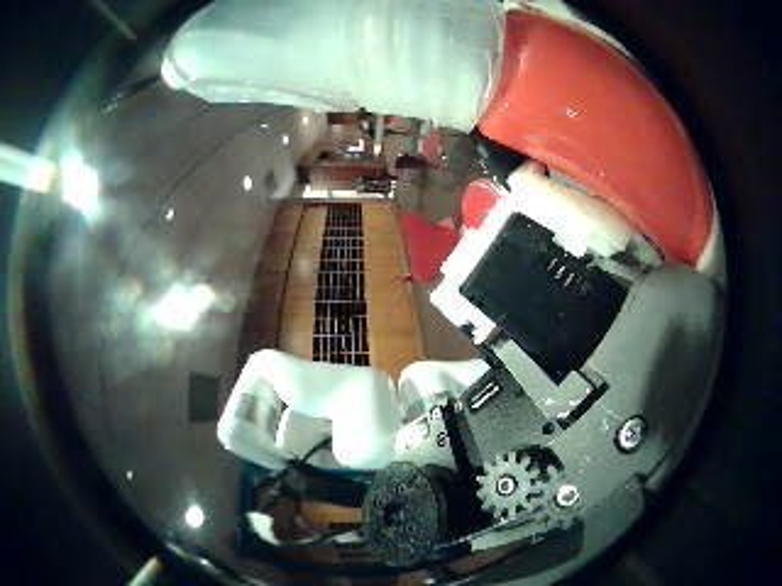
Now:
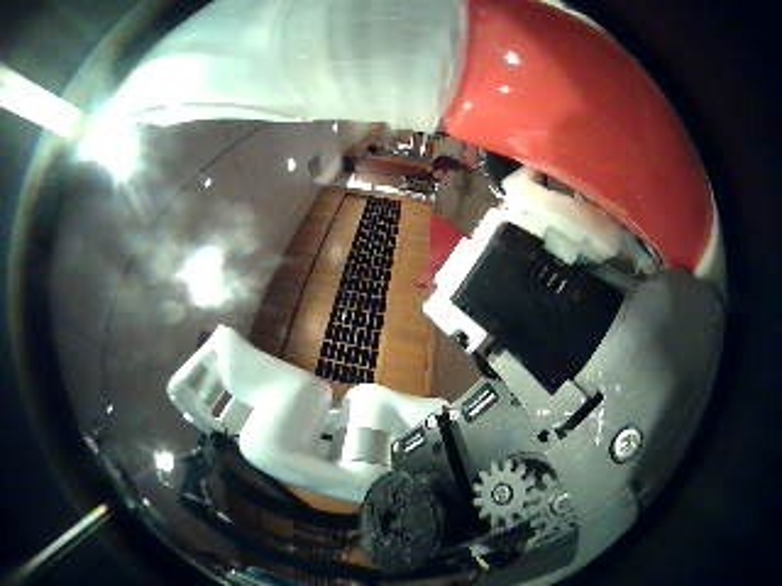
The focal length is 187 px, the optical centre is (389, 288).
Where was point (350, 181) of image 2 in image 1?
[306, 191]
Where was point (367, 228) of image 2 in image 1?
[332, 234]
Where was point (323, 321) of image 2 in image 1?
[309, 335]
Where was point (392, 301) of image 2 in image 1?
[371, 302]
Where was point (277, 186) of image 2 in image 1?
[237, 207]
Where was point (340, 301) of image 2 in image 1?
[321, 312]
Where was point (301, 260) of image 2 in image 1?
[273, 278]
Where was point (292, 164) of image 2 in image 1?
[248, 182]
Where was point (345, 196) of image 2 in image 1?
[304, 207]
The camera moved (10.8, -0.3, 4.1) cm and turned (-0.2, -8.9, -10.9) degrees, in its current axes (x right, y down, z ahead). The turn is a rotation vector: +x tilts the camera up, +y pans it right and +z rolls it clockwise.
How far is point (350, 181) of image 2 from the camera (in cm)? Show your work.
In image 1: (306, 191)
Lens distortion: too large to triangulate
Depth by eye: about 479.9 cm
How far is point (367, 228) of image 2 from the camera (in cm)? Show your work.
In image 1: (332, 234)
Lens distortion: small
With the camera's turn undone = (332, 234) rotated by (0.2, 8.9, 10.9) degrees = (373, 228)
Disparity in x = 373 - 367 = 6 px, too small to triangulate
Depth by eye: about 381.9 cm
